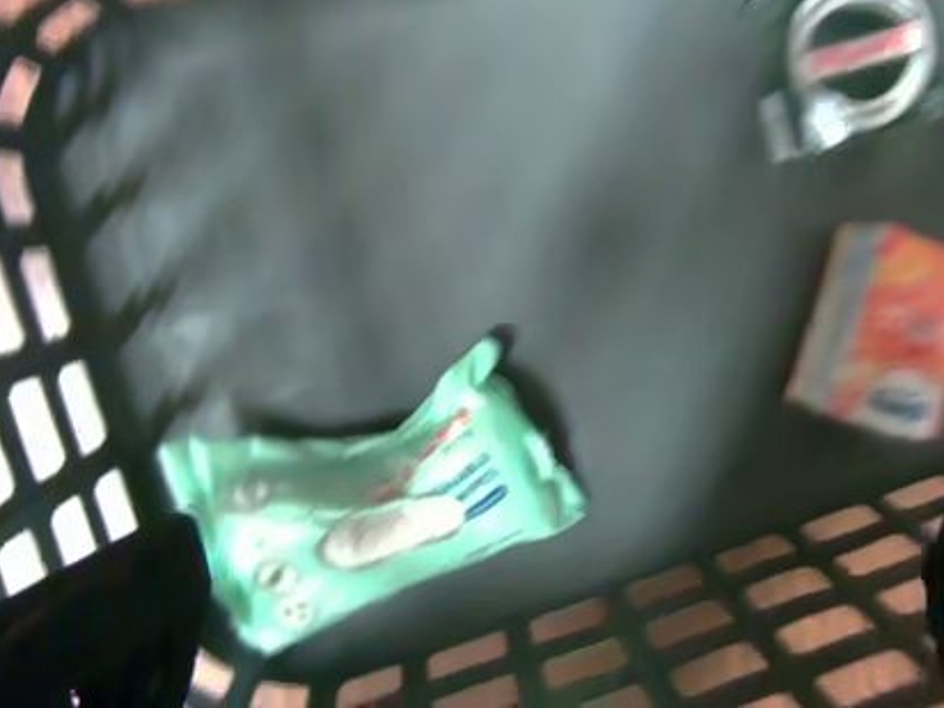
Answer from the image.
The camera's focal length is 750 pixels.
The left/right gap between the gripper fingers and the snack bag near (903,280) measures five inches to the right.
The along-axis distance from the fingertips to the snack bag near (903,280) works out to seven inches.
